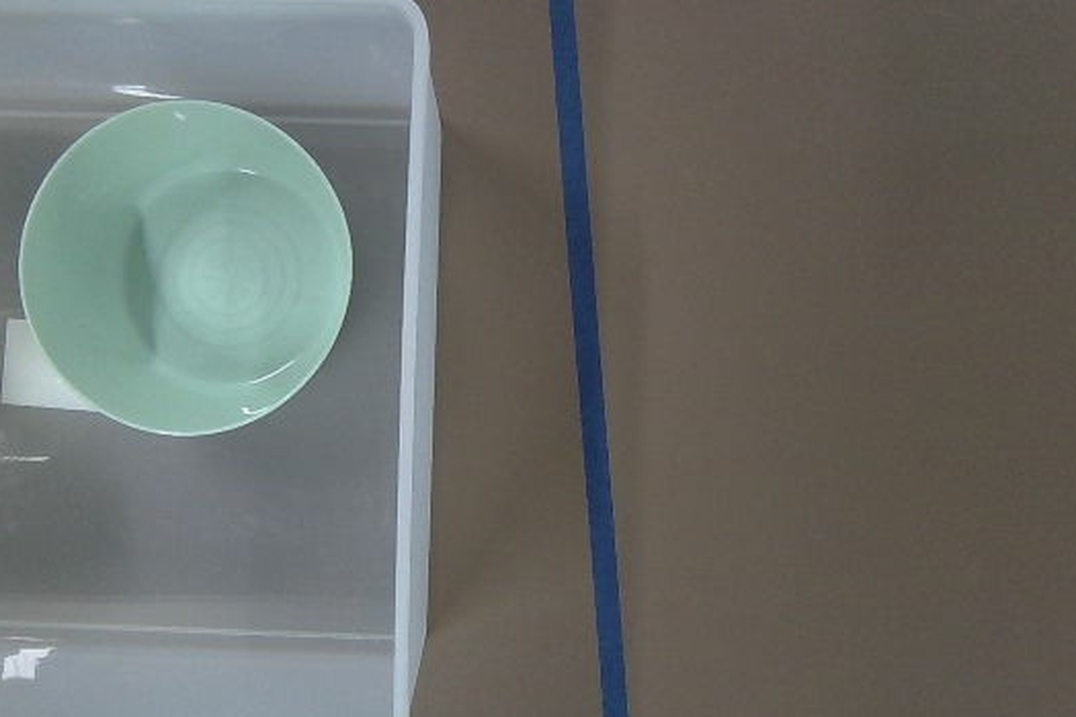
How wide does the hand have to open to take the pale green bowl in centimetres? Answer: about 11.6cm
